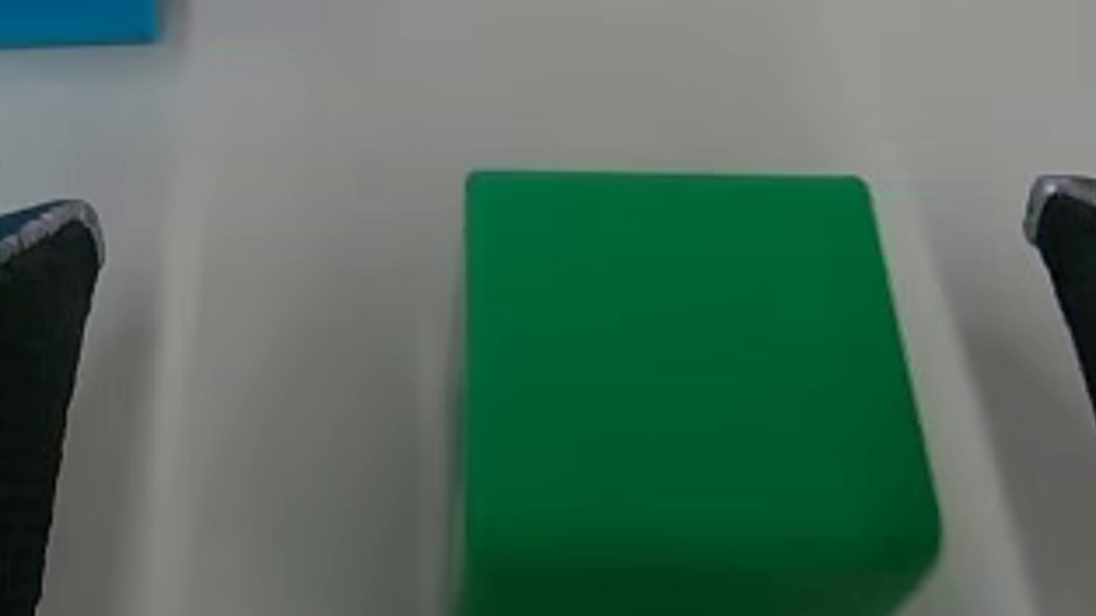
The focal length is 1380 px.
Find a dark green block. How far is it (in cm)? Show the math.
Pixel: (688, 425)
Endpoints: (460, 430), (926, 438)
Apparent size = √((926 − 460)² + (438 − 430)²) = 466 px
Actual size ≈ 2.9 cm
Distance from the camera = focal length × actual size ÷ apparent size = 1380 × 2.9 ÷ 466 = 8.6 cm
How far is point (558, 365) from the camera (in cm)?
8.7
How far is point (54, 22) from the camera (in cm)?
13.6
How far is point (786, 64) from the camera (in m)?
0.143
